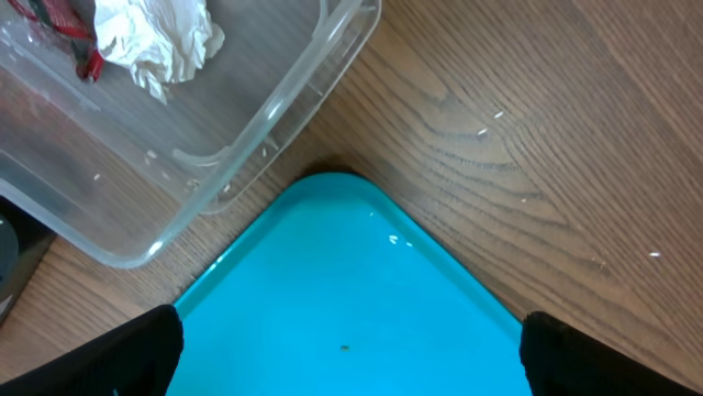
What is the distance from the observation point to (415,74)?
0.775 ft

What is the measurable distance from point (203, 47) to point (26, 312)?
0.875 ft

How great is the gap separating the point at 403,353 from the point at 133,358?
248 mm

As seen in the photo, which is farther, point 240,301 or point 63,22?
point 240,301

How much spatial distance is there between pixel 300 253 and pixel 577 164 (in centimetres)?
20.9

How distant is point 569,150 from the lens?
0.25m

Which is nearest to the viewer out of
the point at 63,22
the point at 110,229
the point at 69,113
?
the point at 63,22

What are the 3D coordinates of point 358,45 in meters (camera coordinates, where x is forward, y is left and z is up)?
(0.232, -0.003, 0.100)

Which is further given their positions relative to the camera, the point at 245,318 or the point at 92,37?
the point at 245,318

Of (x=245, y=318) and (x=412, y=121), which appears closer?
(x=412, y=121)

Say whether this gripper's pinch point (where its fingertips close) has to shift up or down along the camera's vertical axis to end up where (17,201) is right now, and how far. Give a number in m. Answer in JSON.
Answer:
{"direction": "up", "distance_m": 0.032}

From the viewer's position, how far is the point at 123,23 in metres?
0.19

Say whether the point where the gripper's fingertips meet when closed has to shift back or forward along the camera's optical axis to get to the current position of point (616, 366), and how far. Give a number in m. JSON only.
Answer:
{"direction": "back", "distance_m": 0.031}

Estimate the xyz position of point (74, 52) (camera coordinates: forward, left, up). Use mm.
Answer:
(224, 178, 93)

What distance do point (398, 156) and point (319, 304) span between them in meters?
0.13

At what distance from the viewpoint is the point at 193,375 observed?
0.30 meters

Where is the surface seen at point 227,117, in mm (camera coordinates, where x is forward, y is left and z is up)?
(244, 86, 56)

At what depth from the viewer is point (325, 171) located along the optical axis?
25.4 cm

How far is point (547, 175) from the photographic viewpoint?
25.2 cm

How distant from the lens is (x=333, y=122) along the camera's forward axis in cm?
24.5

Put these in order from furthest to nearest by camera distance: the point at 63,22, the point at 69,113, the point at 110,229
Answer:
the point at 110,229, the point at 69,113, the point at 63,22

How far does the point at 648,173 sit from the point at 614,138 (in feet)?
0.12

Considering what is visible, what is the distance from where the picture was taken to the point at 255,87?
0.784 feet

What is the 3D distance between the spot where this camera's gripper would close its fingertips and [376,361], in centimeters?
22.0

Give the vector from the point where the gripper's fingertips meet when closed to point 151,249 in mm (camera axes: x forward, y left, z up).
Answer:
(62, 89, 11)

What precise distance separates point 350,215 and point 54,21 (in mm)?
223

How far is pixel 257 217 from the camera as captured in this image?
0.859 feet
